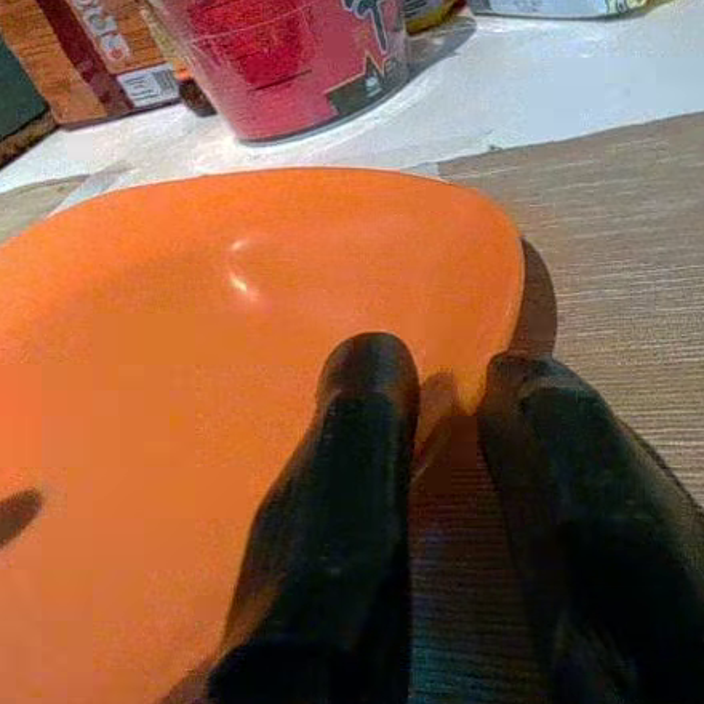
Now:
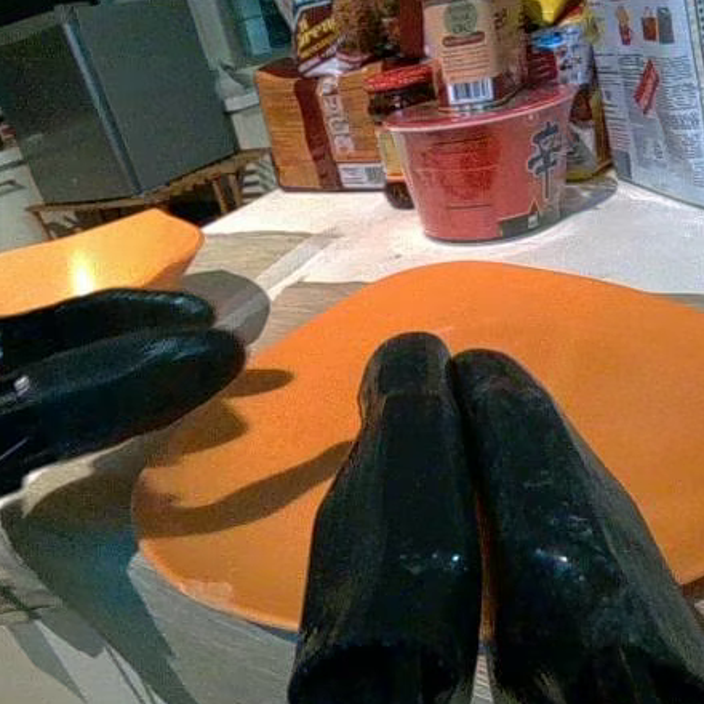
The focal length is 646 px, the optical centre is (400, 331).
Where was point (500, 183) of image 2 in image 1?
[311, 35]
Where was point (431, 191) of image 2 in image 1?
[220, 69]
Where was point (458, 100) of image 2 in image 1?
out of view
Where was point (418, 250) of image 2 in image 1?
[230, 162]
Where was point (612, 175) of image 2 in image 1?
[466, 13]
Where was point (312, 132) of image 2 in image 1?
[69, 38]
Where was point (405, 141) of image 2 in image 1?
[162, 3]
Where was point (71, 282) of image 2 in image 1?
out of view
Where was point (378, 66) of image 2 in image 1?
out of view
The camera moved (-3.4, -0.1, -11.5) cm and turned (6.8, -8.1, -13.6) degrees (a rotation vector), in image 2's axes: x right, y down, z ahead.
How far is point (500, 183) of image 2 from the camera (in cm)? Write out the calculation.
Same point in image 1: (311, 35)
Lens distortion: small
Without the rotation = (311, 35) rotated by (-6.8, 8.1, 13.6) degrees = (464, 122)
Shift in y = 122 − 183 = -61 px
Pixels from centre = 122 − 331 = -209 px
Depth = (focal length × move down − pixels from centre × move ahead) / shift = (646 × (-0.1) − (-209) × (-11.5)) / (-61) = (-64.6 − 2403.5) / (-61) = -2468.1 / (-61) = 40.5 cm
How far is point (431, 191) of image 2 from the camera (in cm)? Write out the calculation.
Same point in image 1: (220, 69)
Lens distortion: small
Without the rotation = (220, 69) rotated by (-6.8, 8.1, 13.6) degrees = (373, 137)
Shift in x = 373 − 431 = -58 px
Pixels from centre = 373 − 400 = -27 px
Depth = (focal length × move right − pixels from centre × move ahead) / shift = (646 × (-3.4) − (-27) × (-11.5)) / (-58) = (-2196.4 − 310.5) / (-58) = -2506.9 / (-58) = 43.2 cm
